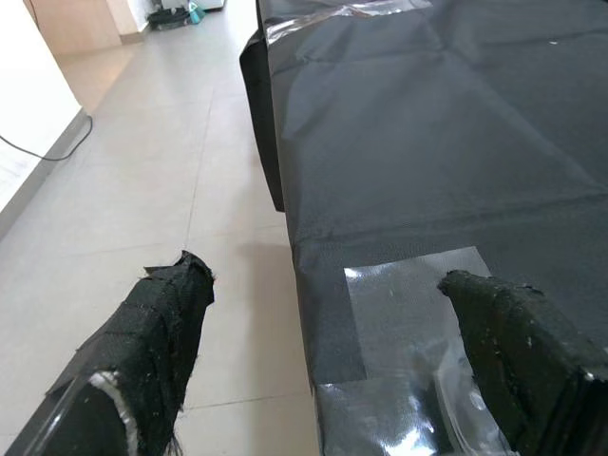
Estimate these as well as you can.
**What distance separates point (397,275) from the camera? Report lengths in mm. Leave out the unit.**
161

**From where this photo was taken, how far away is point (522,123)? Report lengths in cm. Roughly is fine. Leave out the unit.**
23

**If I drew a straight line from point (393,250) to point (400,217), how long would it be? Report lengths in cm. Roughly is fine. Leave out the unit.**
2

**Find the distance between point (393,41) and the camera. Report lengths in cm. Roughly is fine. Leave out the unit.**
34

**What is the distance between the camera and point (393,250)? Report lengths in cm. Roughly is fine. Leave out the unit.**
17

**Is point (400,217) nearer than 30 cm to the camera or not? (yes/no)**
yes

